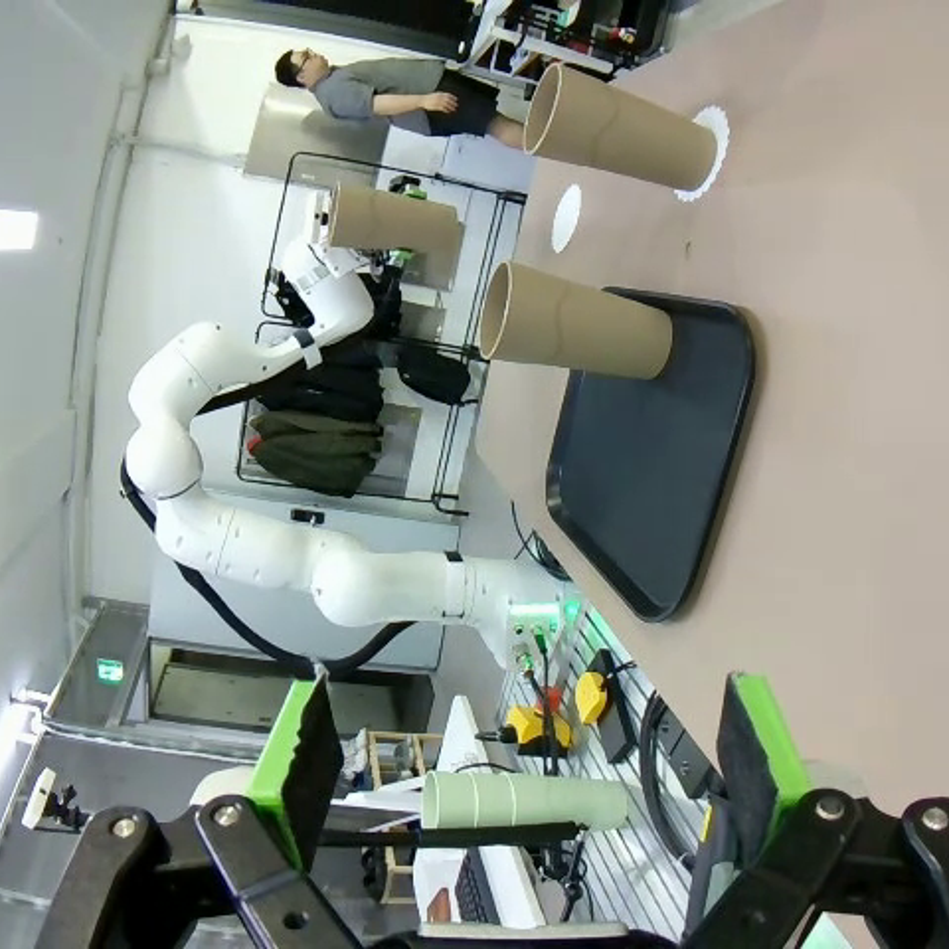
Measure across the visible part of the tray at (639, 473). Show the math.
Actual size ≈ 26.3 cm
Edge pixels: (611, 582), (684, 299)
Size in pixels = √((684 - 611)² + (582 - 299)²) = 292 px
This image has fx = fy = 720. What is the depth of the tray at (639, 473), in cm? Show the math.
Distance = focal length × actual size / size in pixels = 720 × 26.3 / 292 = 64.8 cm
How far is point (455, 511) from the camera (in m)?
4.643
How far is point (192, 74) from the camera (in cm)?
344.0
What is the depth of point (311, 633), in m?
4.504
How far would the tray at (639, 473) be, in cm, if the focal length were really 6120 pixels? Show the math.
Distance = focal length × actual size / size in pixels = 6120 × 26.3 / 292 = 551.2 cm
